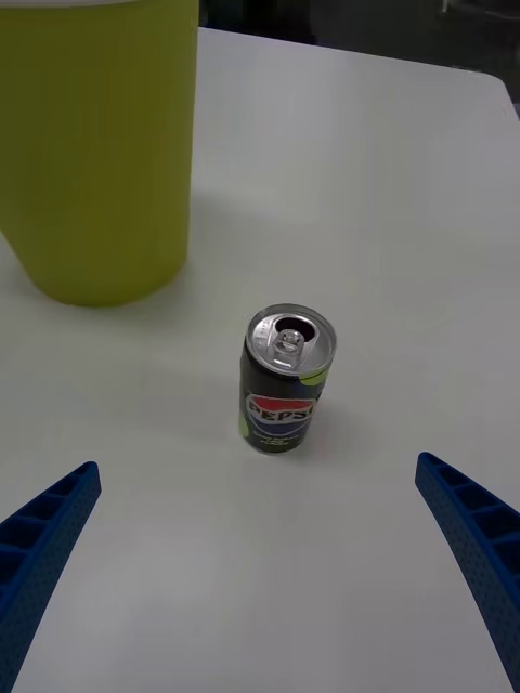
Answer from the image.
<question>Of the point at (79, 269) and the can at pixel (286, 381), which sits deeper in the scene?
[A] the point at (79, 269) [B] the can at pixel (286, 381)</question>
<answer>[A] the point at (79, 269)</answer>
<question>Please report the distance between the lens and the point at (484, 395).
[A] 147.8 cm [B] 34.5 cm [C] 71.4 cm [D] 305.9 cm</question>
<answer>[B] 34.5 cm</answer>
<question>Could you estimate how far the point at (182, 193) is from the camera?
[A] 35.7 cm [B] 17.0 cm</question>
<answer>[A] 35.7 cm</answer>
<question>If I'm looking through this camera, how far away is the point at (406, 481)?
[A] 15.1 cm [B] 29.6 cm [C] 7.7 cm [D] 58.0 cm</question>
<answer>[B] 29.6 cm</answer>
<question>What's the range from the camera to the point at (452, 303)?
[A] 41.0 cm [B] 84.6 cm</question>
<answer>[A] 41.0 cm</answer>
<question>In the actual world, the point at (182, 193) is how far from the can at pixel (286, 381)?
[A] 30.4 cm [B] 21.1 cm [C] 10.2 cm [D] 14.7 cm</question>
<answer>[B] 21.1 cm</answer>
